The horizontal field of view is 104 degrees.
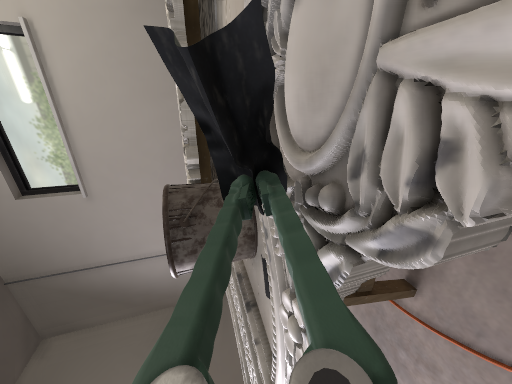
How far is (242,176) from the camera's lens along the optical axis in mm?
164

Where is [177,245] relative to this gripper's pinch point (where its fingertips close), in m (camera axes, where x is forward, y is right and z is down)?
(0.183, -0.140, 0.099)

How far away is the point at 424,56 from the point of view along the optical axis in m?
0.08

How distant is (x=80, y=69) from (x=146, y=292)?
8.291 ft

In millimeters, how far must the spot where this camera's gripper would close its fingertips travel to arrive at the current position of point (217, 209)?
230

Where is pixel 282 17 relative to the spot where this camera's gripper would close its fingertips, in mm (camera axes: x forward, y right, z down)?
(3, 23, -149)

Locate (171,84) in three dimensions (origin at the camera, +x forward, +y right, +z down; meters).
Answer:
(1.855, -0.779, -0.991)

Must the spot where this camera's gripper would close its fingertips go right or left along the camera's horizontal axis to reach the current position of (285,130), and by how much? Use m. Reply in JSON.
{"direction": "right", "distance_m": 0.029}

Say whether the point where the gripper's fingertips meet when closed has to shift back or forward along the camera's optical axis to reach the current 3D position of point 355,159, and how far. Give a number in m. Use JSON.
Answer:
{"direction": "back", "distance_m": 0.056}

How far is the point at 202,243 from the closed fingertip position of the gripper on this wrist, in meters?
0.24

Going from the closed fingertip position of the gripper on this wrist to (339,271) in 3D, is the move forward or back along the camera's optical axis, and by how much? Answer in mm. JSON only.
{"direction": "back", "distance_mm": 33}

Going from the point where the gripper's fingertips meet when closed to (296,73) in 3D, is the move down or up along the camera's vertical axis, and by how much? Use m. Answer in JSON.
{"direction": "up", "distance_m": 0.093}

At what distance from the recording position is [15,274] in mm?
2072

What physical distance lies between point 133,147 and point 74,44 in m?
0.84

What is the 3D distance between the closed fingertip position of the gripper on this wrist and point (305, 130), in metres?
0.06

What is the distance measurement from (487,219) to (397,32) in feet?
0.29

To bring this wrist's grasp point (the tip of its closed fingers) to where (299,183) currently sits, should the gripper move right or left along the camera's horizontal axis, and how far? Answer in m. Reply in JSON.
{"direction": "right", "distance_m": 0.039}

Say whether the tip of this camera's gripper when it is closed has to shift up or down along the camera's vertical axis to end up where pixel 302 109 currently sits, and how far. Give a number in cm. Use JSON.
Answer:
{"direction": "up", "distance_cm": 6.3}

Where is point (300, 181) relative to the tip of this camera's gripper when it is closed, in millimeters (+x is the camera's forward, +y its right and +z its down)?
(5, 39, -5)

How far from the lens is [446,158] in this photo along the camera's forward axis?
75 mm
